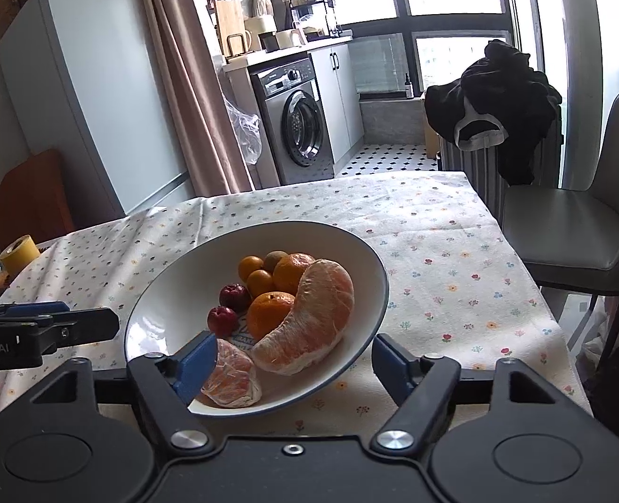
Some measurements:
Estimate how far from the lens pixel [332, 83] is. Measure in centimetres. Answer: Around 220.8 centimetres
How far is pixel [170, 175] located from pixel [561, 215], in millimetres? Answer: Around 1306 millimetres
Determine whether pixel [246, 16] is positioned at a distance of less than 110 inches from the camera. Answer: Yes
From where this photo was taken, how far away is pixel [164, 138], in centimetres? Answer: Around 114.5 centimetres
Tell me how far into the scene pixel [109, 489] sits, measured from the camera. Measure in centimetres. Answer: Around 3.8 centimetres
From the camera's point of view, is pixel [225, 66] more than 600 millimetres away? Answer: Yes
